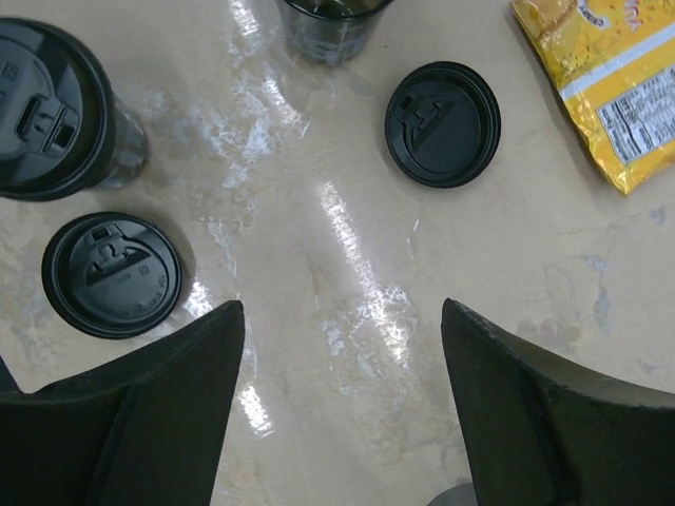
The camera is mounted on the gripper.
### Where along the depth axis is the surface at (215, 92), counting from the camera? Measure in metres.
0.309 m

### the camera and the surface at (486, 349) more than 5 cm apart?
Yes

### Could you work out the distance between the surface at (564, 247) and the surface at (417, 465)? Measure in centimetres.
22.0 cm

